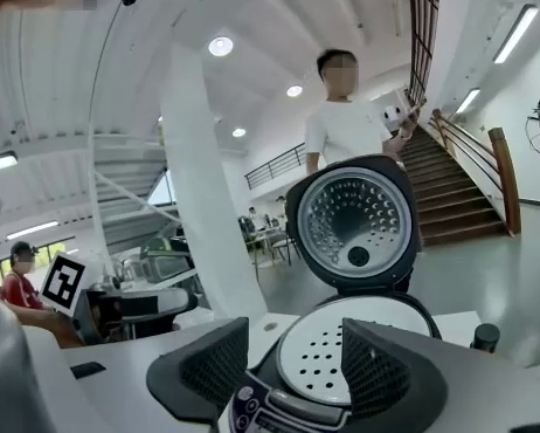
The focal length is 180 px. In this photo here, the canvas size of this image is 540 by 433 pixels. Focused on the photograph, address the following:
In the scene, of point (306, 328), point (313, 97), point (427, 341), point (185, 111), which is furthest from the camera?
point (313, 97)

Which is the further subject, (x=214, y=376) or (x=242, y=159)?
(x=242, y=159)

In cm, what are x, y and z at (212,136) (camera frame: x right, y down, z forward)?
(-37.2, -51.3, 107.9)

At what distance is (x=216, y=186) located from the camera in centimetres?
102.6

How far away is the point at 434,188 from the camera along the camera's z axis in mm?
2216

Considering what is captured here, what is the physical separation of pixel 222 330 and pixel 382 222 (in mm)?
329

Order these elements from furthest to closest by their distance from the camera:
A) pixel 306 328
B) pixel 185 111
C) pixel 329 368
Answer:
pixel 185 111
pixel 306 328
pixel 329 368

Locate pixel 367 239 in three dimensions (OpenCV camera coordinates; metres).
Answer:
(0.196, 0.044, 0.321)

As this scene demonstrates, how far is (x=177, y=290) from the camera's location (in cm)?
18.1

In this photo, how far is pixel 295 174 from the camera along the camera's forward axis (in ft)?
21.939

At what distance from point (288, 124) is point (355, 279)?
22.743 feet

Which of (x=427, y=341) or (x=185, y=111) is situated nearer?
(x=427, y=341)

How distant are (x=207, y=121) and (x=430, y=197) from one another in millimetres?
3117

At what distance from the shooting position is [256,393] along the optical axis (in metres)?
0.148

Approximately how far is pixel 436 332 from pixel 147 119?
2495mm

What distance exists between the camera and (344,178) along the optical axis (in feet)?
1.036

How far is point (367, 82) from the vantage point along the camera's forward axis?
4478mm

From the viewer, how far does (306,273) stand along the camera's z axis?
2.804 m

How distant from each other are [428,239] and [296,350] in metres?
2.554

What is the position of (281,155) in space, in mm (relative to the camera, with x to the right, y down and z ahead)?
(408, -2408, 6778)

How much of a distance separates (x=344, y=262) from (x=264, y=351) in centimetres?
42.0

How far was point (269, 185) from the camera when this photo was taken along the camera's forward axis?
7338 millimetres

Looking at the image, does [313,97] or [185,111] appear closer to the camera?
[185,111]
